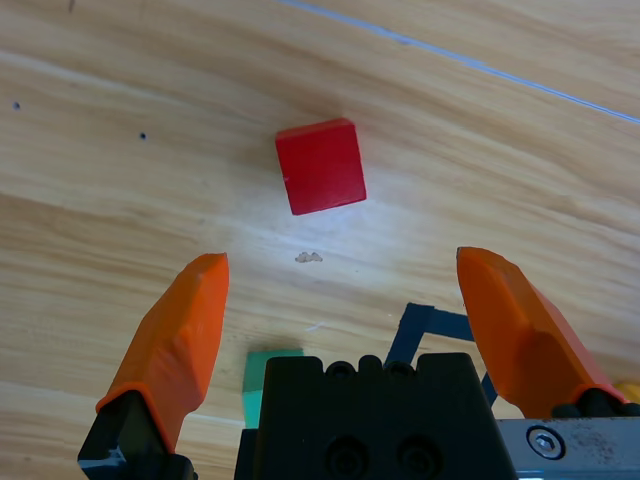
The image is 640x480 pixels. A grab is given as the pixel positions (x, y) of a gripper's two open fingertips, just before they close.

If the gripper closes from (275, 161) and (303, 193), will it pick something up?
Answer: No

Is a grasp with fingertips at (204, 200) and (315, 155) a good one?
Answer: No

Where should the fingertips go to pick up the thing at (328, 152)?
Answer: [[264, 174], [371, 151]]

